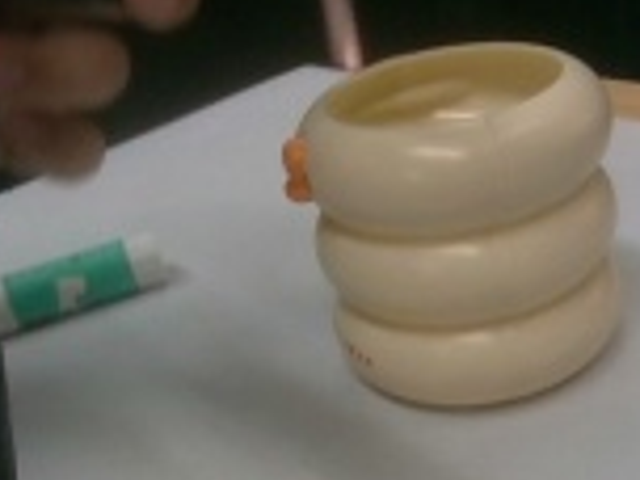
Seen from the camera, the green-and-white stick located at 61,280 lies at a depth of 42 centimeters.
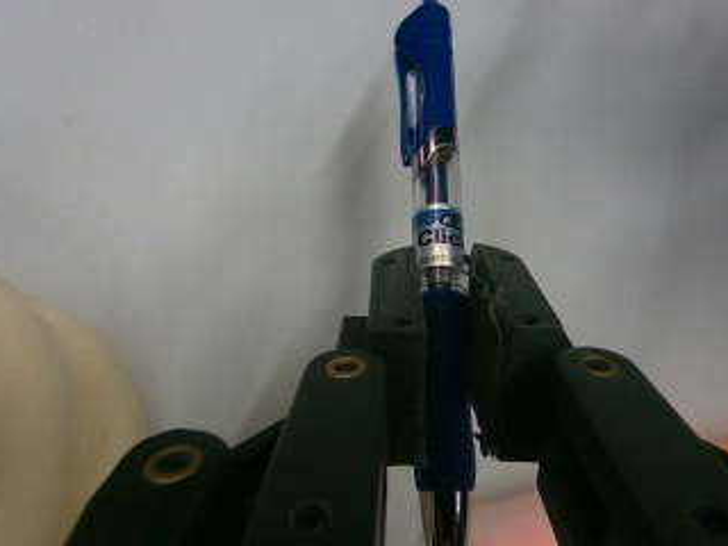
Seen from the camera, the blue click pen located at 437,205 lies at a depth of 10 centimeters.
